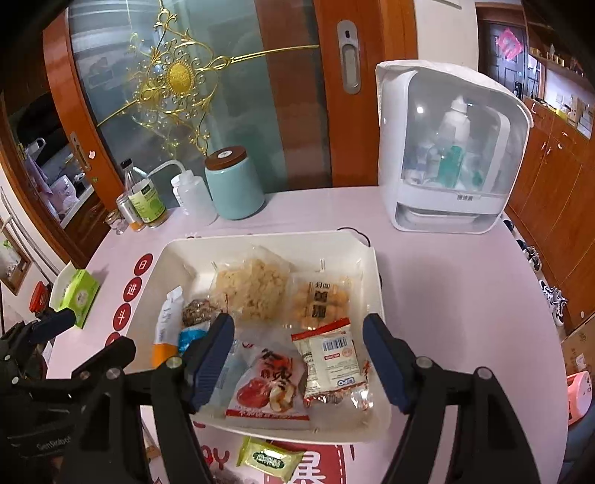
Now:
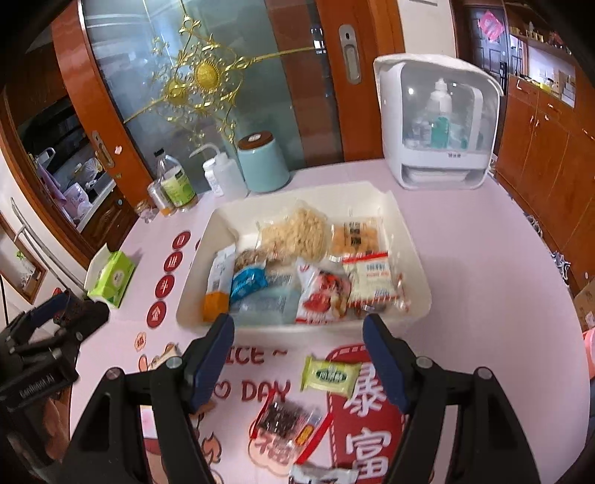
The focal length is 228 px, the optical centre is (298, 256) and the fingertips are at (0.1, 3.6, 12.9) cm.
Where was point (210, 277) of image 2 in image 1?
[158, 322]
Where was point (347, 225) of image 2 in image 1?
[312, 285]
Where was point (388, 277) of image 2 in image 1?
[353, 359]
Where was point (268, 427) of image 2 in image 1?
out of view
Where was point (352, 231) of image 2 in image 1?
[317, 296]
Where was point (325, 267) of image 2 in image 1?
[276, 341]
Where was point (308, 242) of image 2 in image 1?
[261, 303]
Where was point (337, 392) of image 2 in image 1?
[274, 475]
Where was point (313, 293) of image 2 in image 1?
[252, 379]
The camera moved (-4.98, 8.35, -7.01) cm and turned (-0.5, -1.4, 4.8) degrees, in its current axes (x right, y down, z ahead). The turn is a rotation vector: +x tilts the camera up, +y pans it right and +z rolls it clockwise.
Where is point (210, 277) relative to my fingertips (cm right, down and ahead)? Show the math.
Same point in image 1: (158, 322)
Lens distortion: too large to triangulate
Depth by eye ≈ 33.5 cm
Right of the camera ≈ -13.7 cm
Down from the camera ≈ 3.2 cm
From the fingertips = (right, down, depth) - fingertips = (-13.7, 3.2, 33.5) - (0.1, 3.6, 12.9) = (-13.8, -0.4, 20.6) cm
Between the fingers? no
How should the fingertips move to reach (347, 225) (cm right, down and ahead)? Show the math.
Same point in image 1: (312, 285)
Lens distortion: small
Without the rotation = (312, 285) rotated by (0.5, 1.4, -4.8) degrees = (320, 282)
Shift in y = 282 - 225 = 57 px
Pixels from centre = 282 - 256 = 26 px
Depth = (focal length * move down - pixels from centre * move ahead) / shift = (228 * 8.35 - 26 * (-7.01)) / 57 = (1903.8 - (-182.26)) / 57 = 2086.06 / 57 = 36.6 cm
Right of the camera ≈ 8.0 cm
Down from the camera ≈ -5.1 cm
From the fingertips = (right, down, depth) - fingertips = (8.0, -5.1, 36.6) - (0.1, 3.6, 12.9) = (7.9, -8.7, 23.7) cm
Between the fingers? no
